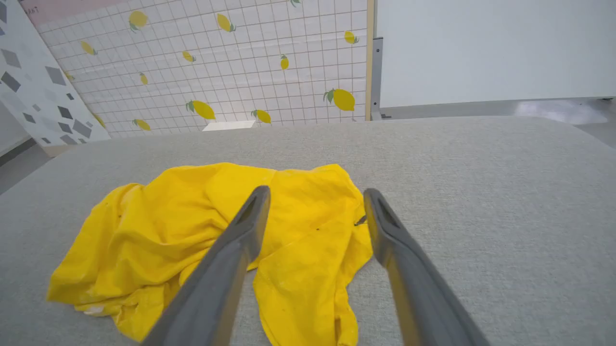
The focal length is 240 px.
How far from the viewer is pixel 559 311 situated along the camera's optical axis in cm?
17.0

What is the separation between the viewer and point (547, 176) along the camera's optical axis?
0.28 metres

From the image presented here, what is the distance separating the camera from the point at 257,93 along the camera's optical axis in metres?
0.92

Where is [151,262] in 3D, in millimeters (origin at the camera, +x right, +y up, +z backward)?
(-132, -76, -196)

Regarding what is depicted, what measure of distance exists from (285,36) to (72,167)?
0.68 m

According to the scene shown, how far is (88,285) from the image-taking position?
7.64 inches

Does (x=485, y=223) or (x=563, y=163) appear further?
(x=563, y=163)

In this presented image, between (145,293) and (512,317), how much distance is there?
0.29m

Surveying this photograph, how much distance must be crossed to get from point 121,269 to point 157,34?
0.93 metres

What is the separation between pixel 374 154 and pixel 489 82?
962 millimetres

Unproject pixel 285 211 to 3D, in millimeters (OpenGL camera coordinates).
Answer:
(-21, -36, -215)

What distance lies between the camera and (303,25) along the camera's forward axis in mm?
757

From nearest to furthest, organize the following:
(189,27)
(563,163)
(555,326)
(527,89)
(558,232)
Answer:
(555,326) < (558,232) < (563,163) < (189,27) < (527,89)

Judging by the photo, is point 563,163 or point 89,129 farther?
point 89,129

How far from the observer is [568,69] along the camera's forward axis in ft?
2.90

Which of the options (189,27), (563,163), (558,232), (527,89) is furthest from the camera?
(527,89)

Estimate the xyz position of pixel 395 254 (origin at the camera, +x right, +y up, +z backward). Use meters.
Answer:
(0.027, -0.026, -0.074)

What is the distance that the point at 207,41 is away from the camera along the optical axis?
2.691ft

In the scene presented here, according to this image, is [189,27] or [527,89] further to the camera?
[527,89]

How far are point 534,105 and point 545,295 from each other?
120.3cm

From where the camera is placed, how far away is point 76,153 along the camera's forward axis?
0.50 m

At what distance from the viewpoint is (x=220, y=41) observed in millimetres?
813

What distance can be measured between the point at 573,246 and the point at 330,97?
792 mm
